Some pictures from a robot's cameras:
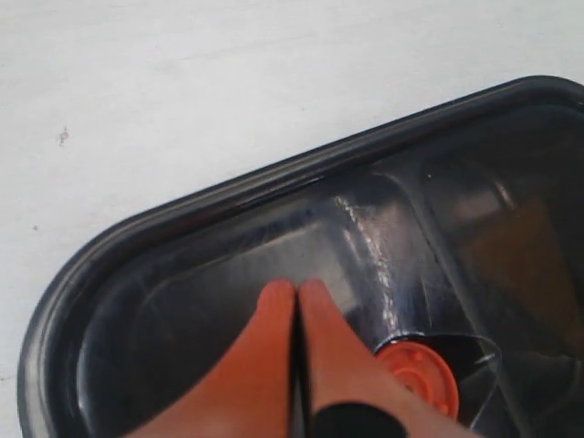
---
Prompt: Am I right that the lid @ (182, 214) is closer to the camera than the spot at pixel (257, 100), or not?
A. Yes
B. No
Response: A

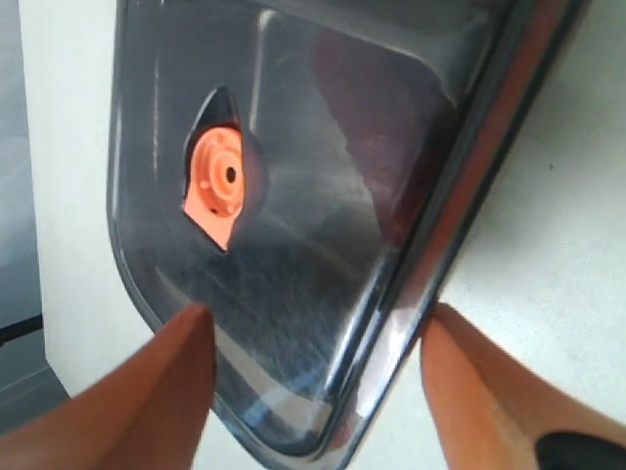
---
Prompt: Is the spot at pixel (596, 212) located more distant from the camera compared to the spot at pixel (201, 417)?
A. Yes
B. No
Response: A

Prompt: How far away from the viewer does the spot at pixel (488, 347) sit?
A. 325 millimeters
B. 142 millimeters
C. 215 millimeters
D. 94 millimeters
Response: D

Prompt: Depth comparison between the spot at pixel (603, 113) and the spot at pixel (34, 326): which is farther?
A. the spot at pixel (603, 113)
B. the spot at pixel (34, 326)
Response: B

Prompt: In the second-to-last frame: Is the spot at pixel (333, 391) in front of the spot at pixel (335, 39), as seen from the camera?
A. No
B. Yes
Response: B

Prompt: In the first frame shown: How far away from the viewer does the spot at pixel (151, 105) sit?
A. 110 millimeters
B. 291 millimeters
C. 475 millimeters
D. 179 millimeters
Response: D

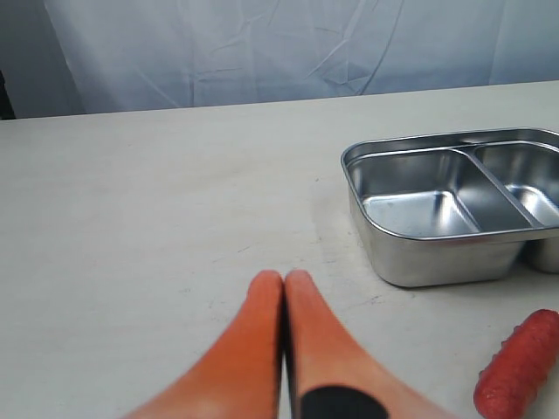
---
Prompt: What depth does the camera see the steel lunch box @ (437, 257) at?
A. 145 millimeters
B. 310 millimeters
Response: B

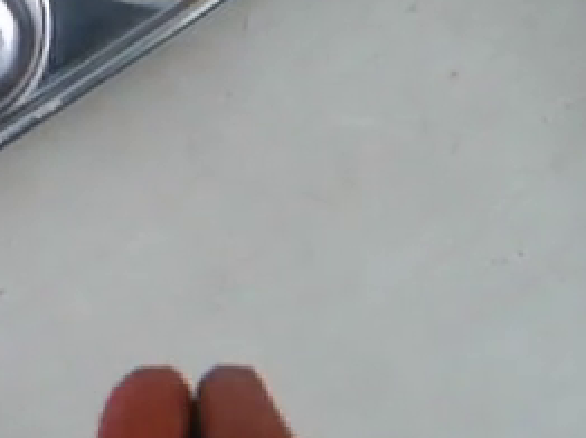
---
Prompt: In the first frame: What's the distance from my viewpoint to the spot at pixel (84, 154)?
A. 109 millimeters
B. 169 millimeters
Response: B

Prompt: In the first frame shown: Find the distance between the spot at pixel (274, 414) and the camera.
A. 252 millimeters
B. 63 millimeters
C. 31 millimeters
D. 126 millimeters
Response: B

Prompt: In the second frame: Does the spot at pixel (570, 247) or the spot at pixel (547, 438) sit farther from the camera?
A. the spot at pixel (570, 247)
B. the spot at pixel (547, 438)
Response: A

